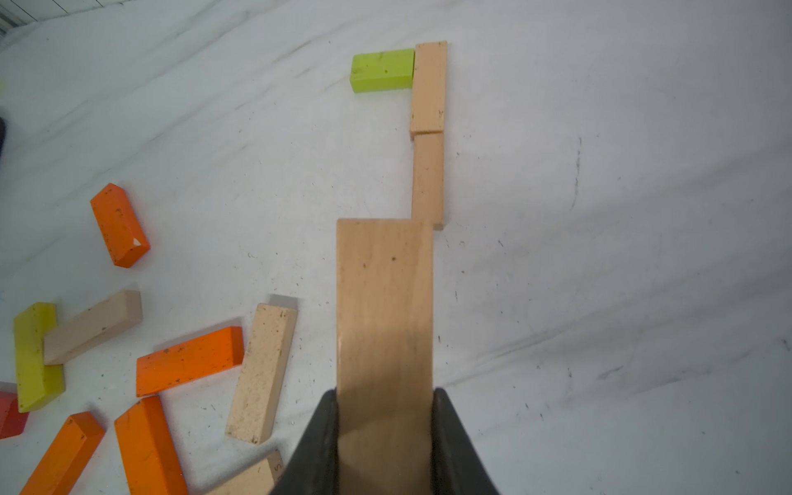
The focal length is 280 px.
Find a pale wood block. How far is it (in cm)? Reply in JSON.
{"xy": [383, 250], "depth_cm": 8.6}
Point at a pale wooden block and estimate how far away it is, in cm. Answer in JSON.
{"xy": [254, 406], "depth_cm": 19.9}
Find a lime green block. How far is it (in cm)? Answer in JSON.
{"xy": [380, 71], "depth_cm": 26.0}
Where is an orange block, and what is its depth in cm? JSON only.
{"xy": [125, 239], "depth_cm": 26.8}
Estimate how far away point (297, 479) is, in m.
0.06
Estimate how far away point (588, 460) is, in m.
0.17
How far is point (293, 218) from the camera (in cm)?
25.3
